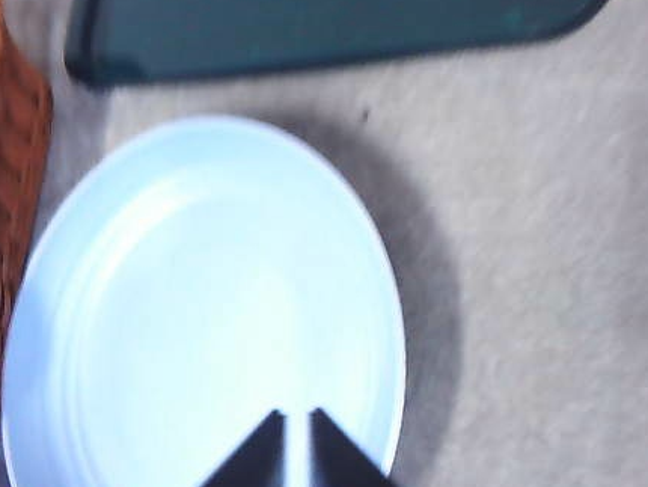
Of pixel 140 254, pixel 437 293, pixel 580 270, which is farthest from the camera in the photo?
pixel 140 254

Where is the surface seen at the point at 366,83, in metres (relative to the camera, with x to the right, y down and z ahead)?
(0.017, -0.062, 0.267)

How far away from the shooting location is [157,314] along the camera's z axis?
0.298 m

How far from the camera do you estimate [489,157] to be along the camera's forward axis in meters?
0.236

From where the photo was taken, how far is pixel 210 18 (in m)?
0.309

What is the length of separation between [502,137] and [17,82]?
235 millimetres

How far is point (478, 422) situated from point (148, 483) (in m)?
0.143

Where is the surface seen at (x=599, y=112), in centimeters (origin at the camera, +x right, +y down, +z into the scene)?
(8.7, -4.1, 22.1)

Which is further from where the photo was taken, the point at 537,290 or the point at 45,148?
the point at 45,148

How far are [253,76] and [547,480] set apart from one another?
0.640 ft

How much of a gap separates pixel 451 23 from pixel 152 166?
5.34 inches

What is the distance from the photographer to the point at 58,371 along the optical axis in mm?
308

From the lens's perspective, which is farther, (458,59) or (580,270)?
(458,59)

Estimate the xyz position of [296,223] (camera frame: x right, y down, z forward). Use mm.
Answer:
(-11, -8, 268)

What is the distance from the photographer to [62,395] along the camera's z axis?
305mm

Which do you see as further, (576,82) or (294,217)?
(294,217)

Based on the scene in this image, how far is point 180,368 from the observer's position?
0.936 feet

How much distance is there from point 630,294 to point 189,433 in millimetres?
173

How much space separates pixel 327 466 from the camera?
9.8cm

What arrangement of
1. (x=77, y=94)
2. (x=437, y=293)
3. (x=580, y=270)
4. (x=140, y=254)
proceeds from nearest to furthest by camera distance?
(x=580, y=270)
(x=437, y=293)
(x=140, y=254)
(x=77, y=94)

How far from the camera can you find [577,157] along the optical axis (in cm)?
22.2

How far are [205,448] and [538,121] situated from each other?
175mm

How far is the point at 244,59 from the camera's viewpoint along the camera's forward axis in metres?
0.291
